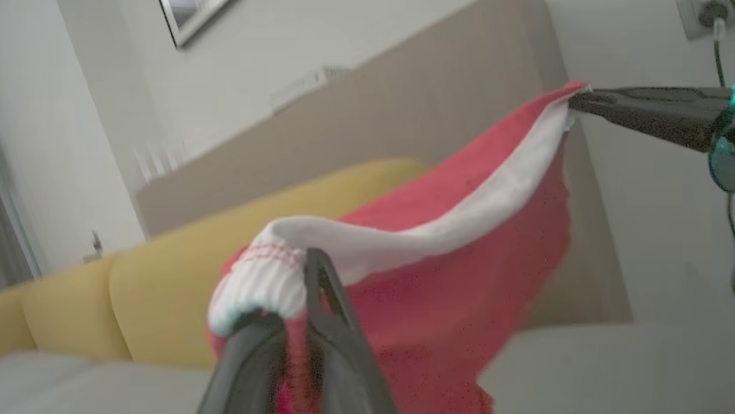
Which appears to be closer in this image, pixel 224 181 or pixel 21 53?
pixel 224 181

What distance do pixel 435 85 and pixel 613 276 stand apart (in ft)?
1.74

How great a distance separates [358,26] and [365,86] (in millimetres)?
357

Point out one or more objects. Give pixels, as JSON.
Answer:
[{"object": "red garment", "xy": [434, 283]}]

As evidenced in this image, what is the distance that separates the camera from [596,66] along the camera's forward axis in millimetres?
973

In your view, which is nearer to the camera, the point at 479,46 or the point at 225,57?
the point at 479,46

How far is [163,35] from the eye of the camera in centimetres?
170.8

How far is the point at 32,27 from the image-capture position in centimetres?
177.7

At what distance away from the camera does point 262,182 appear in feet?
3.99

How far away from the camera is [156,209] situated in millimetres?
1578

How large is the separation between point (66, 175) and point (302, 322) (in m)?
2.45

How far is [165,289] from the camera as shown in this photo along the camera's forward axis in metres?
1.05

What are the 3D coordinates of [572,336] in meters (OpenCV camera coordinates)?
(0.274, 0.176, 0.604)

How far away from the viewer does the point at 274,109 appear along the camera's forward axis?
1.13 metres

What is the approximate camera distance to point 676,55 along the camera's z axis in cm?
90.2

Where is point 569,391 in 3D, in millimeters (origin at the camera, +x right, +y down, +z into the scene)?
(213, 196, 470)

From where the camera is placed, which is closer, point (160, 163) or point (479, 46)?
point (479, 46)

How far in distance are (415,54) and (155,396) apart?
88.3 centimetres
